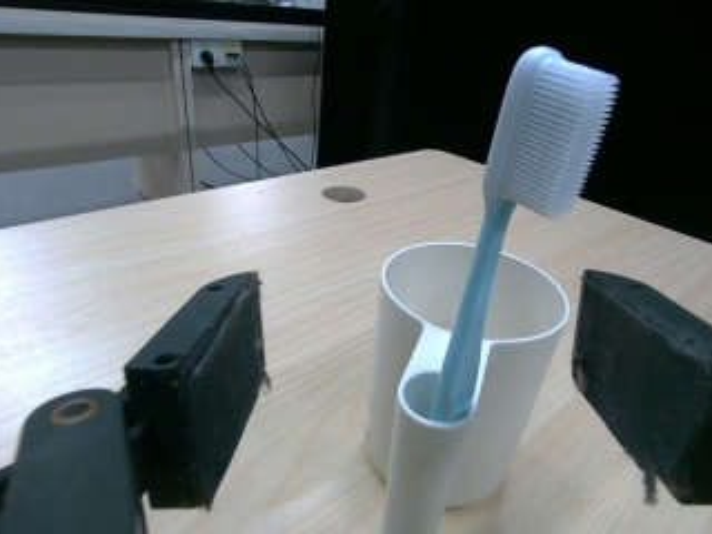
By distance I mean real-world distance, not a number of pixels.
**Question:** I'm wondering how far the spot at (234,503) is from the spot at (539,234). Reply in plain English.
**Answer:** The real-world distance between the spot at (539,234) and the spot at (234,503) is approximately 382mm.

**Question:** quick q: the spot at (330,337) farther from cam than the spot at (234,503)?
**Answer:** yes

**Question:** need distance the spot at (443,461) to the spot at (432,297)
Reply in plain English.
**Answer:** In the real scene, the spot at (443,461) and the spot at (432,297) are separated by 108mm, point to point.

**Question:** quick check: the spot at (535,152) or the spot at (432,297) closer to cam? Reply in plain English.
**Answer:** In this photo, of the spot at (535,152) and the spot at (432,297), the one closer to the camera is the spot at (535,152).

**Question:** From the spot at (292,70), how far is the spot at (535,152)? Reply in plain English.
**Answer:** The spot at (535,152) lies at a distance from the spot at (292,70) of about 1740mm.

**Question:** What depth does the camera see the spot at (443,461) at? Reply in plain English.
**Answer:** The camera is separated from the spot at (443,461) by 134mm.

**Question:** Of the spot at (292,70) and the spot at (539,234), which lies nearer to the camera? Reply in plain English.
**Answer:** Of the spot at (292,70) and the spot at (539,234), the lower depth value goes to the spot at (539,234).

